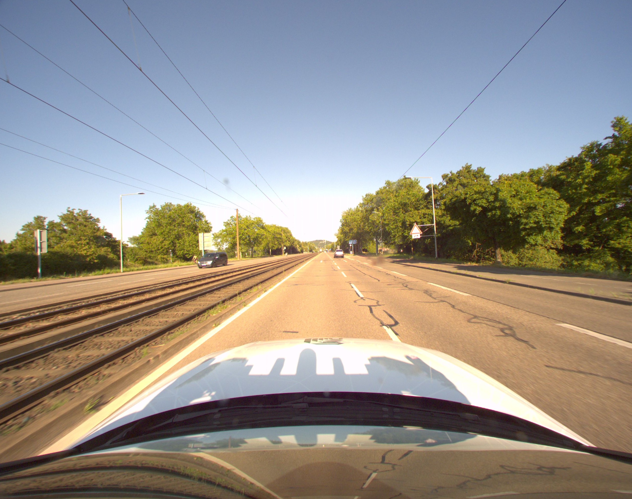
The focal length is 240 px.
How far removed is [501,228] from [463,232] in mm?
5079

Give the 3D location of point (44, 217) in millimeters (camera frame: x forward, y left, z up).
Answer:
(29907, 34970, 3765)

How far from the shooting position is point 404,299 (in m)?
7.05

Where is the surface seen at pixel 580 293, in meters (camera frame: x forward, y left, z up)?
(7.13, -7.86, -1.36)

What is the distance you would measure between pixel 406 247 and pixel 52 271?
58.3 metres

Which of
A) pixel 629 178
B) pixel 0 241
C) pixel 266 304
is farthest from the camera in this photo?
pixel 0 241

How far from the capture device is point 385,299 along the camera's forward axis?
7141 mm

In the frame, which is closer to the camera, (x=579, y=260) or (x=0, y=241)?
(x=0, y=241)

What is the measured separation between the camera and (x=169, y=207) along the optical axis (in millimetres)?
60628

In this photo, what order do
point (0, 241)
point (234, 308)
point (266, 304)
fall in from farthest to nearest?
point (0, 241)
point (266, 304)
point (234, 308)

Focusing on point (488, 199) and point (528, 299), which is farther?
point (488, 199)

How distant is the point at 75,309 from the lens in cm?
743

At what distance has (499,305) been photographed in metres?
6.19

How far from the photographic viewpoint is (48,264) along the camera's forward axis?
21239mm

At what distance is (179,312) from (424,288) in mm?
8314

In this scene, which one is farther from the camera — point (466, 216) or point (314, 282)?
point (466, 216)

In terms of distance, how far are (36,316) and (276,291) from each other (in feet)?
21.4

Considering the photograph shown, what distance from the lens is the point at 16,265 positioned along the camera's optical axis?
727 inches

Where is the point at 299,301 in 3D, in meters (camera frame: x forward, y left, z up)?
(7.12, 0.62, -1.57)

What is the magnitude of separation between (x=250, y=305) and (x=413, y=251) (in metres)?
45.0

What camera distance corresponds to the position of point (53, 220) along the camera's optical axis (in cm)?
3027

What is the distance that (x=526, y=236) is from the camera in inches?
571

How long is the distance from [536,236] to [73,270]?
39036mm
